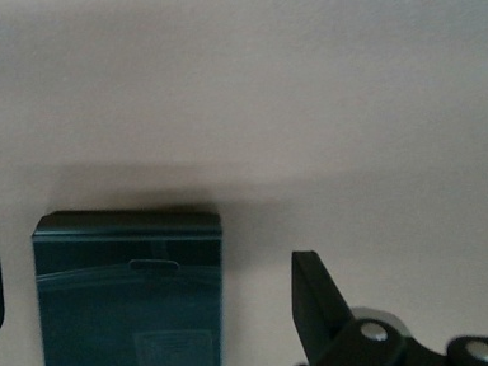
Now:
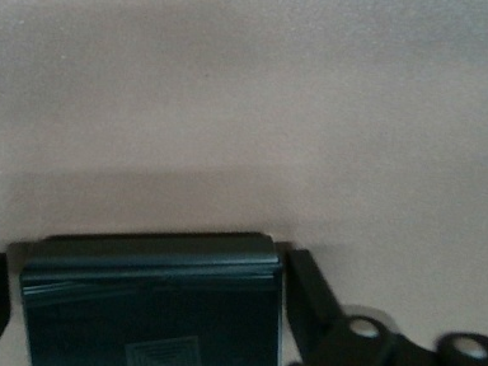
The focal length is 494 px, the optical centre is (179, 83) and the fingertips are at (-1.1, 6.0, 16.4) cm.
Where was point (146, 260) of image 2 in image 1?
[132, 230]
